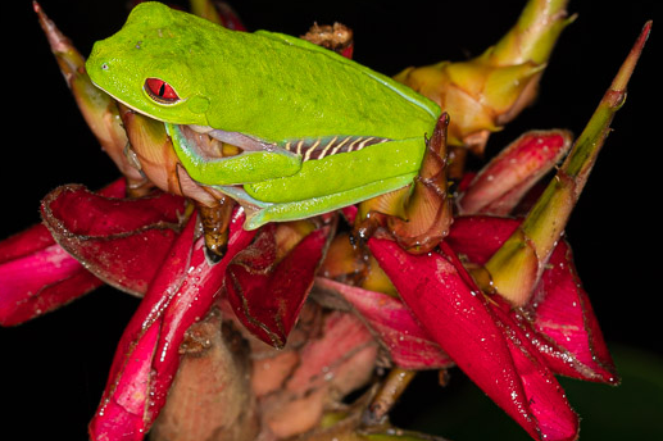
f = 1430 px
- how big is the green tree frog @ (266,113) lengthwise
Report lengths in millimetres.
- Best guess, 53mm.
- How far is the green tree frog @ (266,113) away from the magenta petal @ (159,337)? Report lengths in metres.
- roughly 0.039m
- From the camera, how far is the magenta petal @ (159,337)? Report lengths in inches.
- 7.8in from the camera.
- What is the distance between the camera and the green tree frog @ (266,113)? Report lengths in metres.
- Depth: 0.216m.
